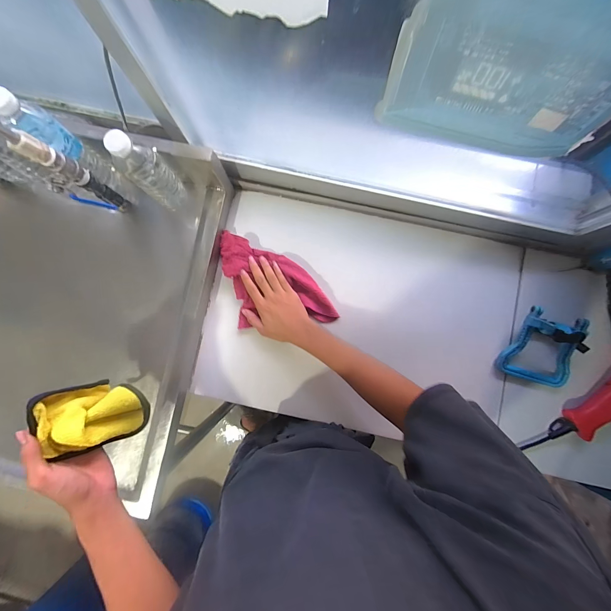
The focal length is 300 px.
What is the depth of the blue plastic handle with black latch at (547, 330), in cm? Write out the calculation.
Opposite edges: (496, 369), (588, 321)
Actual size ~ 19.5 cm
Apparent size = sqrt((588 - 496)**2 + (369 - 321)**2) = 104 px
Distance = focal length * actual size / apparent size = 300 * 19.5 / 104 = 56.2 cm
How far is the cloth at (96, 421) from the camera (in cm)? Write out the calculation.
Opposite edges: (30, 434), (145, 396)
Actual size ~ 17.3 cm
Apparent size = sqrt((145 - 30)**2 + (434 - 396)**2) = 121 px
Distance = focal length * actual size / apparent size = 300 * 17.3 / 121 = 42.9 cm
